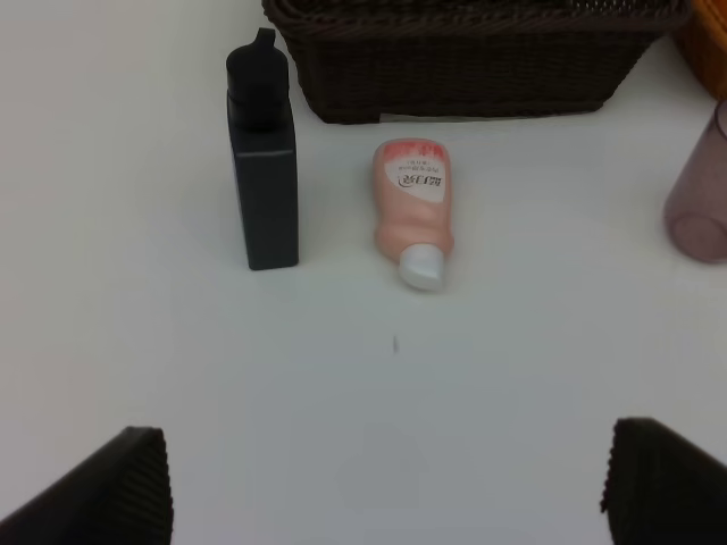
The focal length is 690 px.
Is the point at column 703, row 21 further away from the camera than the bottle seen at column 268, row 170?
yes
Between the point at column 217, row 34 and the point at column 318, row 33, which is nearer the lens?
the point at column 318, row 33
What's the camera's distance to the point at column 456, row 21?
17.7 inches
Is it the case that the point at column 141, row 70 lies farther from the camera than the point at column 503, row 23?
yes
